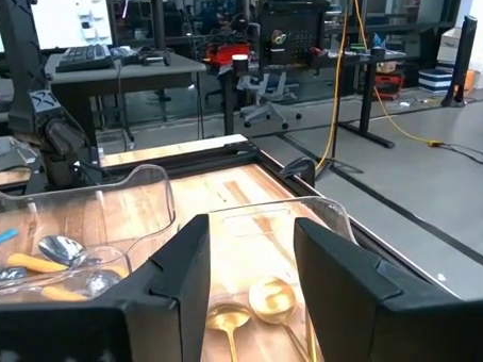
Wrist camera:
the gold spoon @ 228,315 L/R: Left.
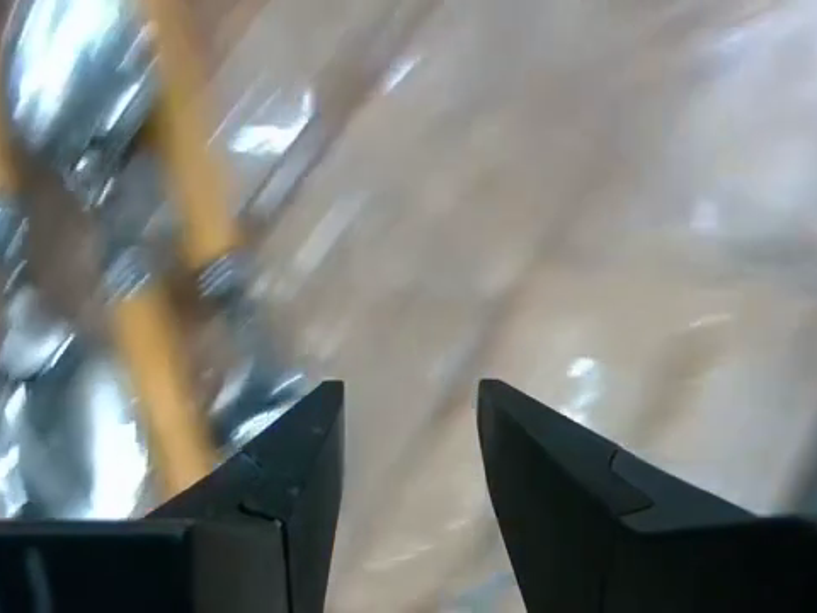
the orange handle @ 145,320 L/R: Left.
